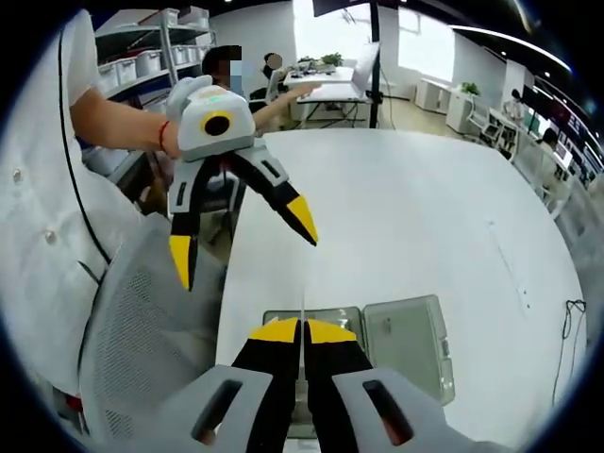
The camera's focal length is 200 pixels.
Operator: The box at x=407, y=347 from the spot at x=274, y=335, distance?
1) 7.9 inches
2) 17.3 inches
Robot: 1) 7.9 inches
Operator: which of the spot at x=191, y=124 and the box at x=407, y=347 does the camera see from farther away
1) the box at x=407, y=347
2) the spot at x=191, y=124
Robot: 1) the box at x=407, y=347
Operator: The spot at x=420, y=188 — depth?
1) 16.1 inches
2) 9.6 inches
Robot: 1) 16.1 inches
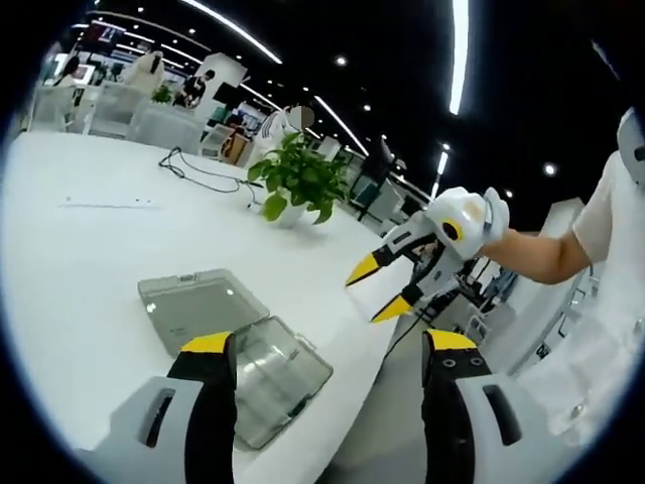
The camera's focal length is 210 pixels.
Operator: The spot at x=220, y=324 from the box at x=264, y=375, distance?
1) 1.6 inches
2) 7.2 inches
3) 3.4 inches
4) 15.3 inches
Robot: 3) 3.4 inches
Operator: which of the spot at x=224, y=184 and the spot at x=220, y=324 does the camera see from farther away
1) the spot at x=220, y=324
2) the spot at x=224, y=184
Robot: 2) the spot at x=224, y=184
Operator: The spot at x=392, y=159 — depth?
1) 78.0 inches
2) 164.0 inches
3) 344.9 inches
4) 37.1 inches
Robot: 1) 78.0 inches
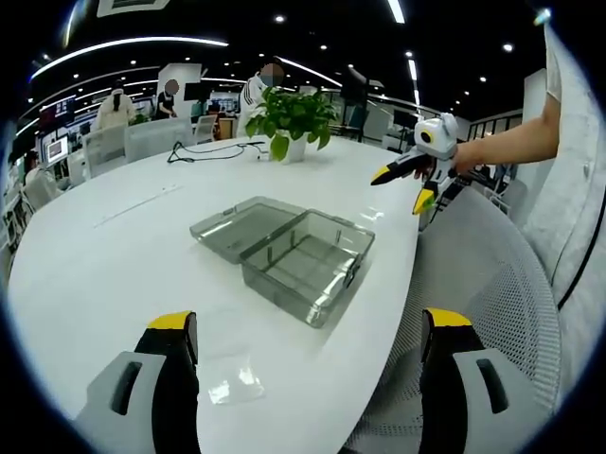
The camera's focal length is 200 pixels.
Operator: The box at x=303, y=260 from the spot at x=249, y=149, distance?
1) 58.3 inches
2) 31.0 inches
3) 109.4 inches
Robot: 2) 31.0 inches
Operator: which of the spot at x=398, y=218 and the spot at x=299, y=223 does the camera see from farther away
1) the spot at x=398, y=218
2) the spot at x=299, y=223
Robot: 1) the spot at x=398, y=218
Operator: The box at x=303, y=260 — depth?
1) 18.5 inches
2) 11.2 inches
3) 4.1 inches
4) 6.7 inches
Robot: 2) 11.2 inches
